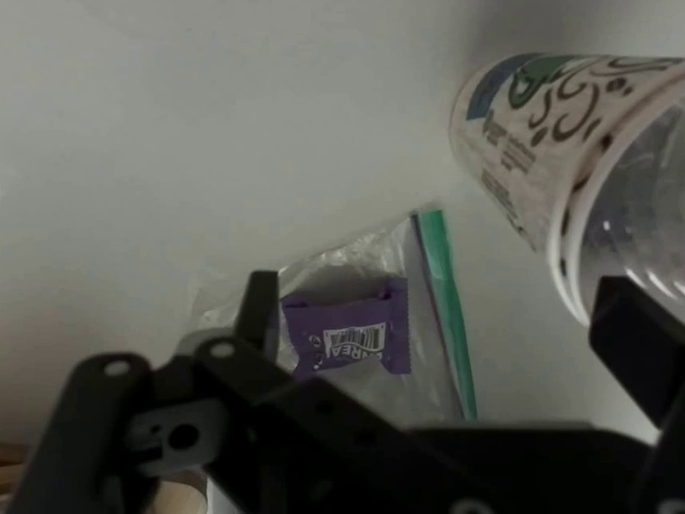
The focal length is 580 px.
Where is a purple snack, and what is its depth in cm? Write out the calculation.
Position in the image: (342, 333)
Opposite edges: (289, 330), (408, 325)
Size in pixels = √((408 - 289)² + (330 - 325)²) = 119 px
Actual size ≈ 5.9 cm
Distance = focal length · actual size / size in pixels = 580 · 5.9 / 119 = 28.8 cm
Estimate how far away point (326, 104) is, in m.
0.247
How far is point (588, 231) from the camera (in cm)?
15.3
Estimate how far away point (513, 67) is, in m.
0.227
